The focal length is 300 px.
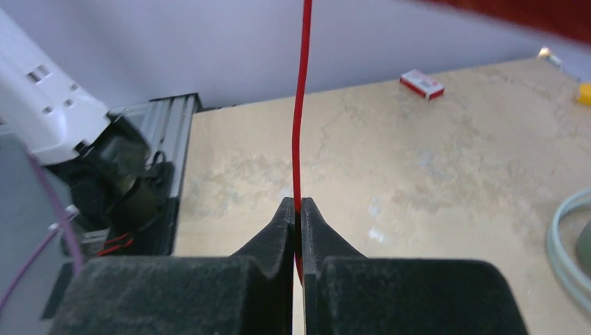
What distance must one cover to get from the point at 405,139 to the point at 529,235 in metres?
0.206

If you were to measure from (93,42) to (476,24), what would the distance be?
700 millimetres

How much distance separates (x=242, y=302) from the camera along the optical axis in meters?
0.032

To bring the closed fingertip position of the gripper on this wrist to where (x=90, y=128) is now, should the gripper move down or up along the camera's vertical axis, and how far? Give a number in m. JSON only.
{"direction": "up", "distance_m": 0.058}

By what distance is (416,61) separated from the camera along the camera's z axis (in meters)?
0.613

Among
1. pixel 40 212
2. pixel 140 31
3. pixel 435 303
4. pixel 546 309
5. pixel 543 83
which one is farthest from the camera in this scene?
pixel 543 83

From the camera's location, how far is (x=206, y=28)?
0.522 meters

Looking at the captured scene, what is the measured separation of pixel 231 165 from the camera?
1.550 ft

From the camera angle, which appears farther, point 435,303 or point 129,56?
point 129,56

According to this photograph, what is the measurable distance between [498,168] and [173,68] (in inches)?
22.43

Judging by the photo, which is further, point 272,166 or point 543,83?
point 543,83

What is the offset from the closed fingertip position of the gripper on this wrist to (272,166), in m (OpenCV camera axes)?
(-0.043, -0.024, 0.313)

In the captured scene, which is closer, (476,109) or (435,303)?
(435,303)

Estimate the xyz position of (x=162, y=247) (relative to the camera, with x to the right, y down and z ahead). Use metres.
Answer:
(-0.173, 0.093, 0.375)

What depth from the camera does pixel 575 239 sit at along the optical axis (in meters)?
0.341

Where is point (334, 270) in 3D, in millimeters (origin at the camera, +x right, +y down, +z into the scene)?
(4, 11, 33)

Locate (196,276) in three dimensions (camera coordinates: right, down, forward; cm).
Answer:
(-1.1, 1.1, 3.3)

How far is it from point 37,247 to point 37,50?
27.1cm

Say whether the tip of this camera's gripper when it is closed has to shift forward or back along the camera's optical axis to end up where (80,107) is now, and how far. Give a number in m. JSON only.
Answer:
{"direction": "forward", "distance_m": 0.132}

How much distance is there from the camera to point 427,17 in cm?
55.7

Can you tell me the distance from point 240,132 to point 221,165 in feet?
0.258

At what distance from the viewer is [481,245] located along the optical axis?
346mm

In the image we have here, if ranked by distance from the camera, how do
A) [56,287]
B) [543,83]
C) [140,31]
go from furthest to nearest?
1. [543,83]
2. [140,31]
3. [56,287]

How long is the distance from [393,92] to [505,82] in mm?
211

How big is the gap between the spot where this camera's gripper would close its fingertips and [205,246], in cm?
26.9

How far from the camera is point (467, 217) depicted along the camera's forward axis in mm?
373

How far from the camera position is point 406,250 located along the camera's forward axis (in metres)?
0.350
